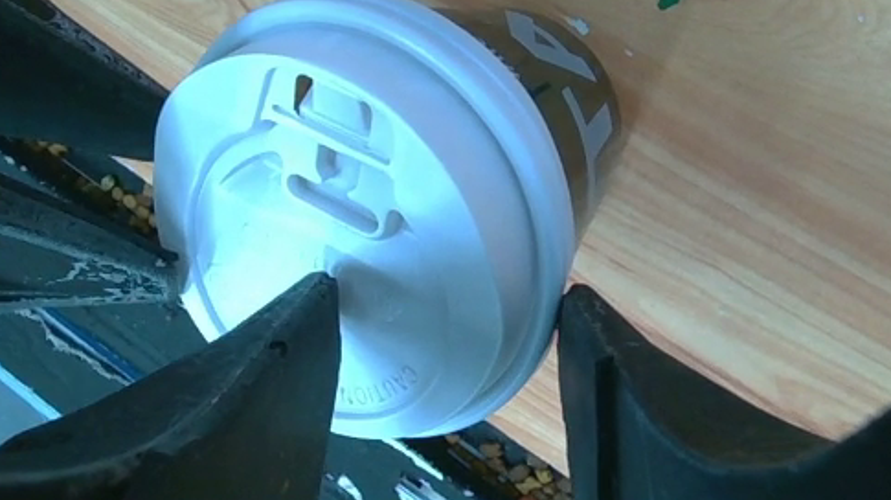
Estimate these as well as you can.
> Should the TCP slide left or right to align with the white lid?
Left.
